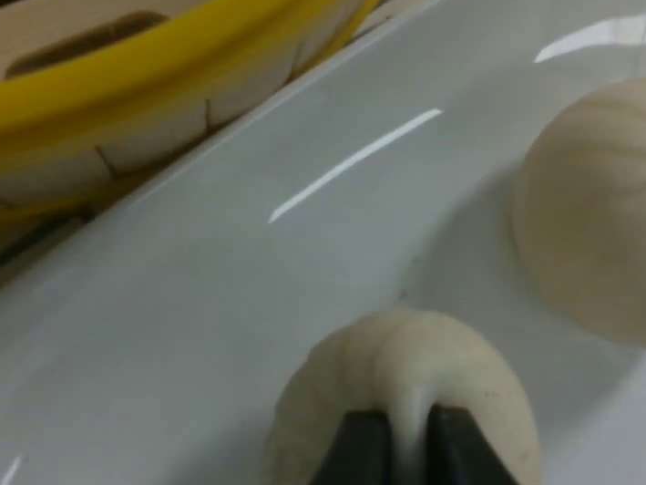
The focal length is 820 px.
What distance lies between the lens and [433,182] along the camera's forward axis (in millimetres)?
163

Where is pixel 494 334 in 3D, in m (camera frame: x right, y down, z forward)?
(0.035, 0.019, 0.165)

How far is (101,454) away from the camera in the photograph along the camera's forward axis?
0.149 metres

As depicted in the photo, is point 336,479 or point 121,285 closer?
point 336,479

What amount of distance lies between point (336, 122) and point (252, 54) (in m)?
0.044

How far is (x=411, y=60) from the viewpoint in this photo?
15.3 cm

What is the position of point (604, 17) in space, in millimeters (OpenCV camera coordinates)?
(58, -46, 168)

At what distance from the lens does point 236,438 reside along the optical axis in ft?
0.507

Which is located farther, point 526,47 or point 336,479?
point 526,47

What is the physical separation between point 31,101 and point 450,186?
0.089 m

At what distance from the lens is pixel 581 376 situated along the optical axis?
16.8 cm

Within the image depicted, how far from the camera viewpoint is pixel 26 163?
10.8cm

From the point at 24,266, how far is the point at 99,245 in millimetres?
26

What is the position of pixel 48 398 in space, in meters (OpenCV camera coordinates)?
(-0.047, 0.027, 0.144)

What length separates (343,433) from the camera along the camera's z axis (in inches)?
4.11

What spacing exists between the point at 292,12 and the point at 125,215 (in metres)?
0.050

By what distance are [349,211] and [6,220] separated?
6.2cm

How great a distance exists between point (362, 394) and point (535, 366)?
0.066 metres

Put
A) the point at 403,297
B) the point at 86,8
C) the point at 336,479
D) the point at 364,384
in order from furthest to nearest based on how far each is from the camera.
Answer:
the point at 403,297 > the point at 86,8 > the point at 364,384 > the point at 336,479

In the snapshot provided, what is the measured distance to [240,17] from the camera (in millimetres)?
104

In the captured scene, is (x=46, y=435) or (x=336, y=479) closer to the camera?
(x=336, y=479)

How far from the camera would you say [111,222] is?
140 mm

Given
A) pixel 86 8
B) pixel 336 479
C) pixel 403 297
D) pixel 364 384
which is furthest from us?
pixel 403 297
